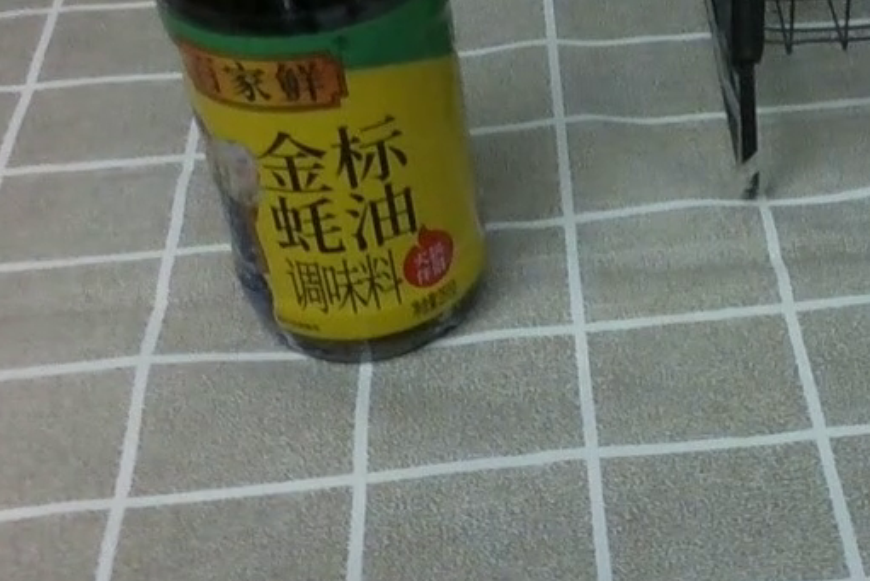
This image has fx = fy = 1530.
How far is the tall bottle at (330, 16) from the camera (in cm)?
29.3
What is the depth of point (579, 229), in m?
0.382
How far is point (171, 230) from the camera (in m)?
0.387
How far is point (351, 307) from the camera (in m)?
0.334
